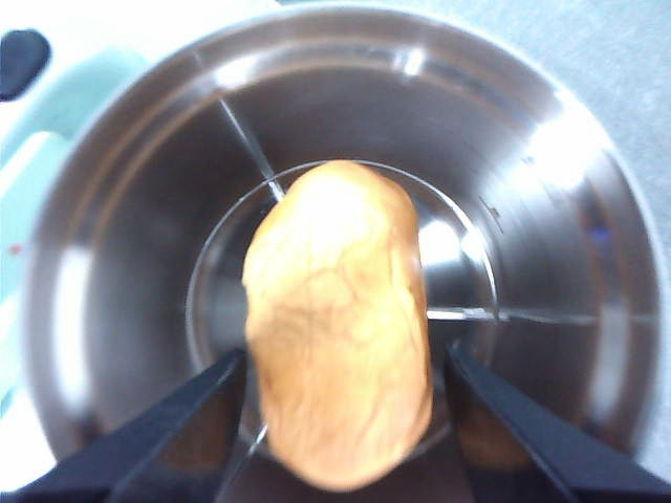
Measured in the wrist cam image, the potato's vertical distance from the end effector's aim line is 12 mm up.
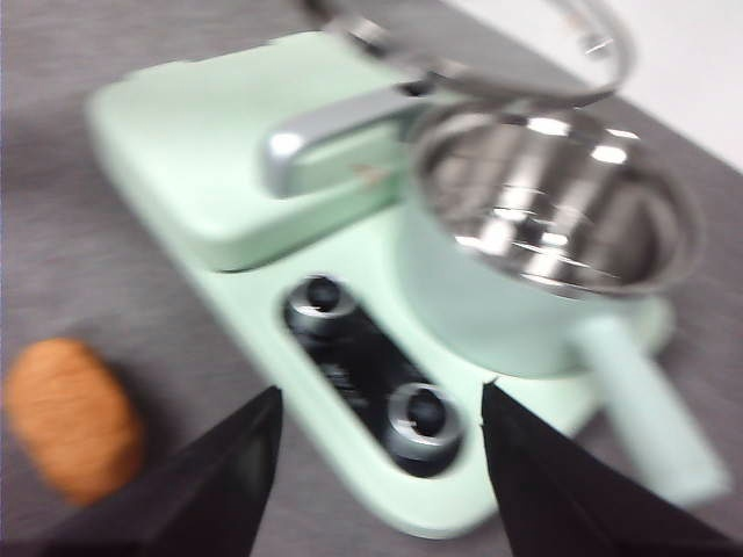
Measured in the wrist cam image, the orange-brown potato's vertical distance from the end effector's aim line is 89 mm down.
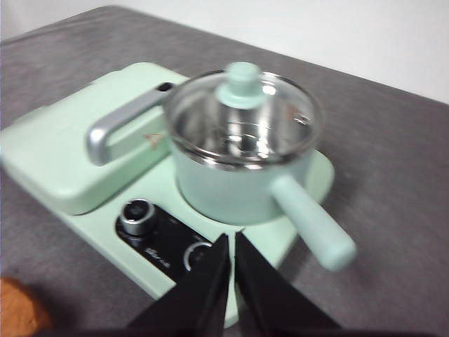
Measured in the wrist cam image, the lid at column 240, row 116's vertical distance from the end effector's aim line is 10 mm up.
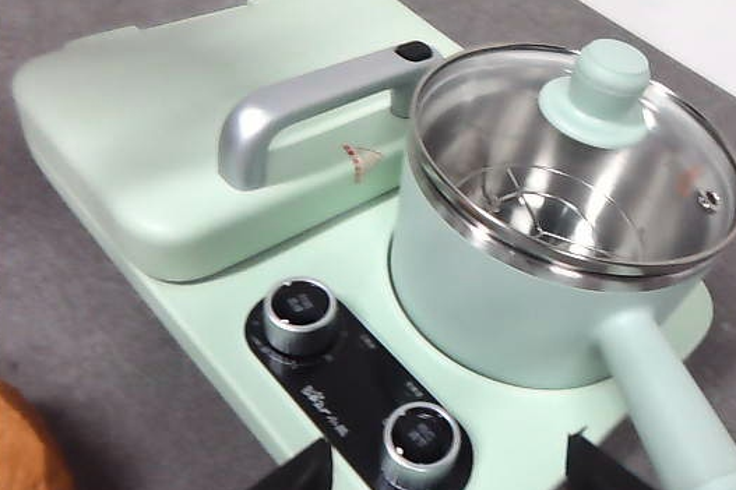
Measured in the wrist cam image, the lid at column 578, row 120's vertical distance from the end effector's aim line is 49 mm up.
